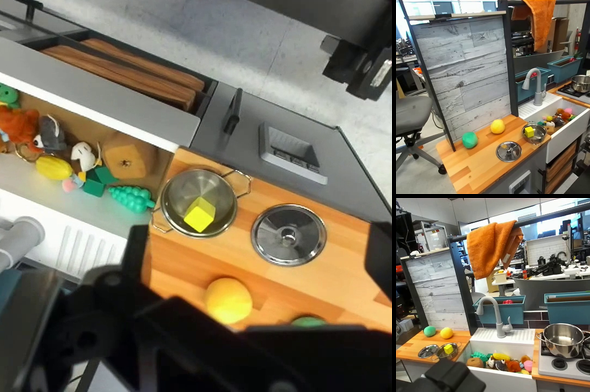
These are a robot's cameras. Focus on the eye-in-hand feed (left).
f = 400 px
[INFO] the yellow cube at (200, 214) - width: 3.5 cm
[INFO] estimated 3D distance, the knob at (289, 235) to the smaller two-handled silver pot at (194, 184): 14.7 cm
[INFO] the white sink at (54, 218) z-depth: 58.5 cm
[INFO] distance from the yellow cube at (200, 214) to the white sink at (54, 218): 22.3 cm
